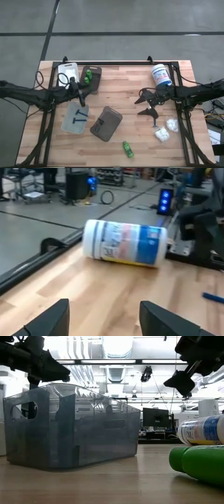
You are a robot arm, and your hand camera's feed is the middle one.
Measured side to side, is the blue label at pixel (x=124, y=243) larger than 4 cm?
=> Yes
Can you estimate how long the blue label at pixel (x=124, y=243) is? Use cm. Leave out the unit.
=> 14.1
